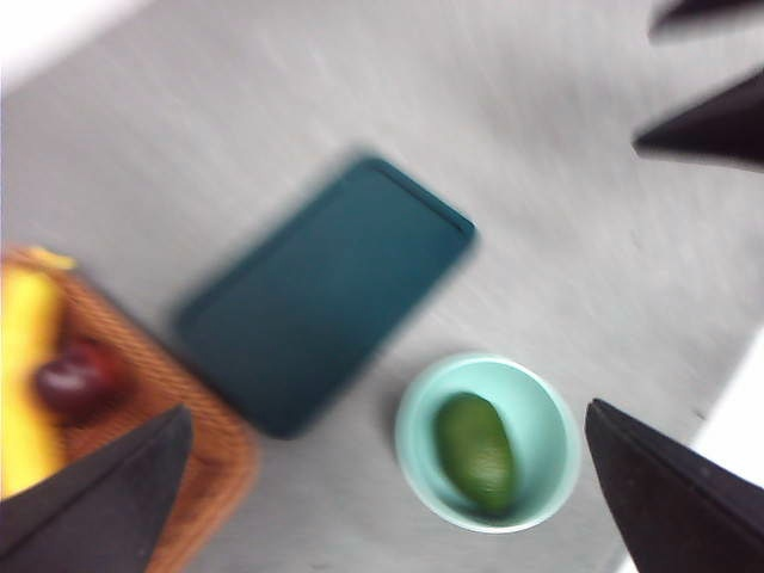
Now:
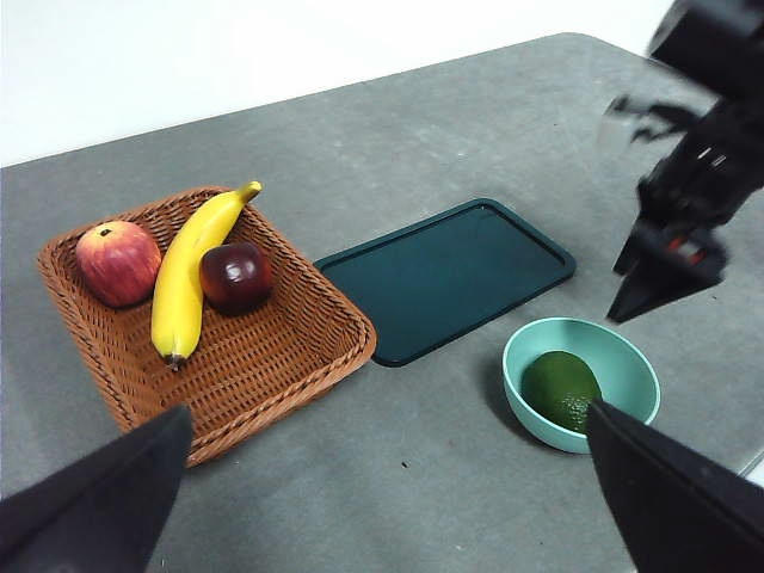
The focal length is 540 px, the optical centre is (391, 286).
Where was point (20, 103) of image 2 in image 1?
out of view
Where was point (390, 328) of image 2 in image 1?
[277, 387]
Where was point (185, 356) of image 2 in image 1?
hidden
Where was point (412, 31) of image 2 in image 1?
out of view
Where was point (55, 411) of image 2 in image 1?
out of view
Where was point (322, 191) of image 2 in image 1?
[165, 187]
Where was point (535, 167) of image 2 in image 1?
[423, 83]
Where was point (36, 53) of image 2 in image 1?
out of view
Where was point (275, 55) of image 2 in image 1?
out of view
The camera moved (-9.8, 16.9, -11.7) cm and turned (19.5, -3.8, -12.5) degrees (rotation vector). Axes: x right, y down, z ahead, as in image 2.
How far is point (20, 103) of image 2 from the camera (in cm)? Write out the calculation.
Same point in image 1: out of view, so can't triangulate
Estimated depth ≈ 66.9 cm
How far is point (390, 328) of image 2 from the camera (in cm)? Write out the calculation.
Same point in image 1: (277, 387)
Lens distortion: small
With the camera's turn undone = (277, 387) rotated by (-19.5, 3.8, 12.5) degrees = (259, 566)
Disparity in y = 566 − 328 = 238 px
Pixels from centre = 566 − 286 = 280 px
Depth = (focal length × move down − pixels from centre × move ahead) ÷ disparity = (540 × 16.9 − 280 × (-11.7)) ÷ 238 = (9126 − (-3276)) ÷ 238 = 12402 ÷ 238 = 52.1 cm
